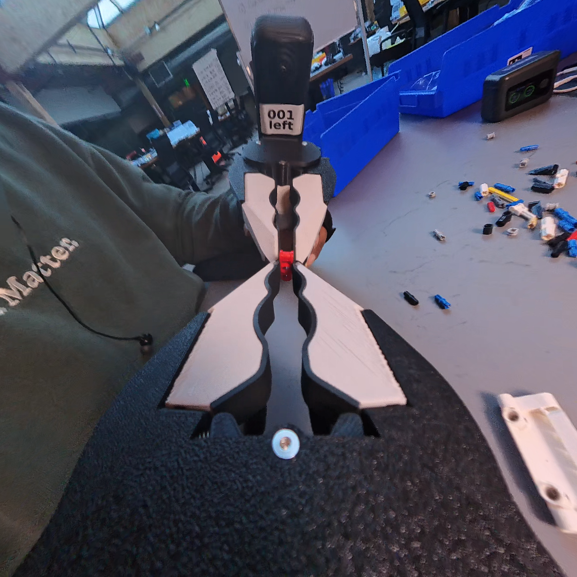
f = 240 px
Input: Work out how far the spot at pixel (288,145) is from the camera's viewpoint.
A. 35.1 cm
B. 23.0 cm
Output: B.
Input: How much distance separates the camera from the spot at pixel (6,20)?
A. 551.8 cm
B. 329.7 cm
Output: B.
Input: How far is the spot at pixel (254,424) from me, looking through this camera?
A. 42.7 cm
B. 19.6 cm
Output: B.
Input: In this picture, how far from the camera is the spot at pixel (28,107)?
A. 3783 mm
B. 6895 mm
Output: A.
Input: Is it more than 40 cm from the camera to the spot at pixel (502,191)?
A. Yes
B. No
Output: B.
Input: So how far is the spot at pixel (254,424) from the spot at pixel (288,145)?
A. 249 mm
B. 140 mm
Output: A.
